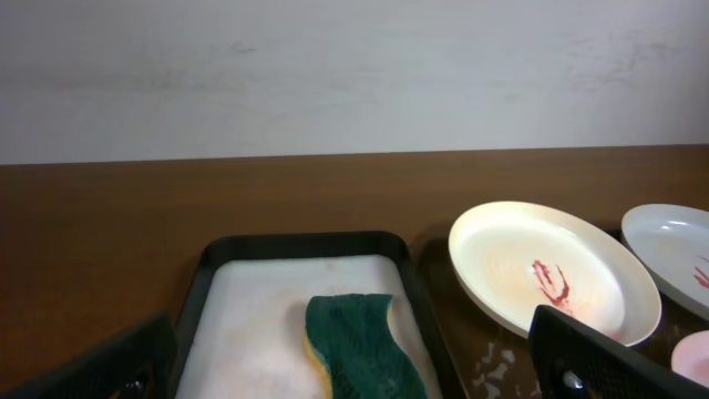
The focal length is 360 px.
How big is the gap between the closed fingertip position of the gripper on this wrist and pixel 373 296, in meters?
0.202

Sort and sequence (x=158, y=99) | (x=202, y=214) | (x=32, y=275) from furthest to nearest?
1. (x=158, y=99)
2. (x=202, y=214)
3. (x=32, y=275)

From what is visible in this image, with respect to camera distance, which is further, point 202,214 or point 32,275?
point 202,214

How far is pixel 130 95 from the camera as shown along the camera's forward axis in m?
0.535

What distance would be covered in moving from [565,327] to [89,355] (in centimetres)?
10.0

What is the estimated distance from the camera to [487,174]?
0.593 m

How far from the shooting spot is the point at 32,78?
0.502 m

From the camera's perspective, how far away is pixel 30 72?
0.499 m

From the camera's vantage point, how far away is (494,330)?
308mm

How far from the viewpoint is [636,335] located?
0.291m

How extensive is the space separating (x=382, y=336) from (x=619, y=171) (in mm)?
599

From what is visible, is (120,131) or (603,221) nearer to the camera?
(603,221)

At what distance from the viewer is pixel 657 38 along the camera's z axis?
2.106ft

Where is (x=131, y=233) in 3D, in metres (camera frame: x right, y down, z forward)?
(-0.258, 0.038, 0.412)

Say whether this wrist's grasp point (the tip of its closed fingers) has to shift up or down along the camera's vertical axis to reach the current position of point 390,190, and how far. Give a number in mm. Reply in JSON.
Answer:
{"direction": "up", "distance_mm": 49}

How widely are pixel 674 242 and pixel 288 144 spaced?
543 mm

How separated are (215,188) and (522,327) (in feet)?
1.376

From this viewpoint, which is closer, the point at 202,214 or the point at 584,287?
the point at 584,287

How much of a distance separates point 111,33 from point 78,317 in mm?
395

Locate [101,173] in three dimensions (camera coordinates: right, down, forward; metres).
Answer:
(-0.383, -0.041, 0.538)

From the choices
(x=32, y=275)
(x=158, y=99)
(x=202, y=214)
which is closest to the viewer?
(x=32, y=275)

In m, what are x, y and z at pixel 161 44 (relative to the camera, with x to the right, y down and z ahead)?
(-0.277, -0.223, 0.511)

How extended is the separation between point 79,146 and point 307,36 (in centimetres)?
39.5

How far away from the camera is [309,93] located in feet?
1.904

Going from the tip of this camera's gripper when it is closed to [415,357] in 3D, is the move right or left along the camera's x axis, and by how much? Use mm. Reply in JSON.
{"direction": "right", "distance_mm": 47}

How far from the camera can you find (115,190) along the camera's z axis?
497 millimetres

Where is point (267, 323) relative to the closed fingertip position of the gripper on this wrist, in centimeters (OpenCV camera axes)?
(-6.9, 6.5, 19.4)
